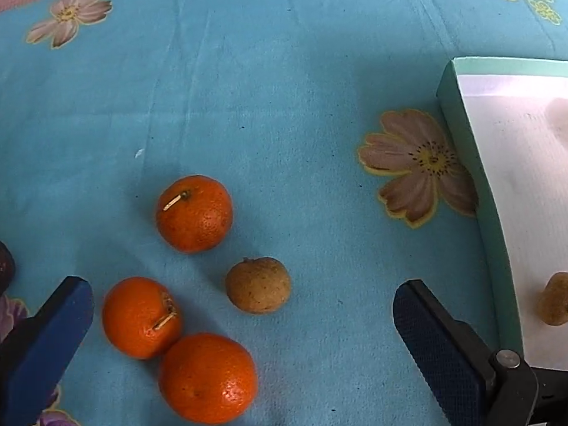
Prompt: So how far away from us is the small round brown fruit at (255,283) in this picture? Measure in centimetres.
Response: 13.9

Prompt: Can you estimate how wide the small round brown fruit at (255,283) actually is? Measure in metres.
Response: 0.027

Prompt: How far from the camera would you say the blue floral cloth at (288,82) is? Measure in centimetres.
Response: 21.3

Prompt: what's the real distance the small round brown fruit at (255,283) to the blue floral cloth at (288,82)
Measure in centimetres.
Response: 12.6

